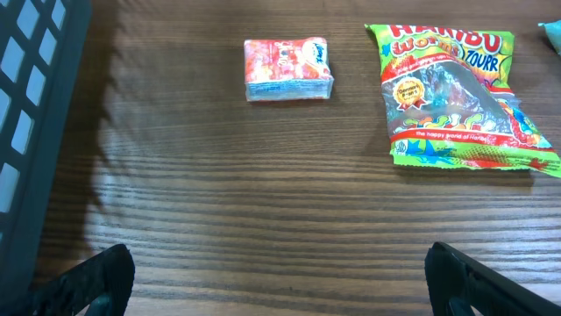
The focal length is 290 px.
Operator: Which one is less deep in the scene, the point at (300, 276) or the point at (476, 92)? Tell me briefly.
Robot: The point at (300, 276).
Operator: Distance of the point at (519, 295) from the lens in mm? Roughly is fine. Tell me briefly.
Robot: About 64 millimeters.
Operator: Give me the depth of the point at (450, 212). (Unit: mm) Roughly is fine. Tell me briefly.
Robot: Estimated at 219 millimeters.
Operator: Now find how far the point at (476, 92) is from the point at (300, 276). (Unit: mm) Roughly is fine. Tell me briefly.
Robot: ~198 millimeters
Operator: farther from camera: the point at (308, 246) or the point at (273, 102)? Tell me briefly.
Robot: The point at (273, 102), by depth.
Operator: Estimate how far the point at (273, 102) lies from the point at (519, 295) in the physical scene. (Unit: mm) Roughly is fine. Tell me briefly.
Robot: Just about 220 millimeters.
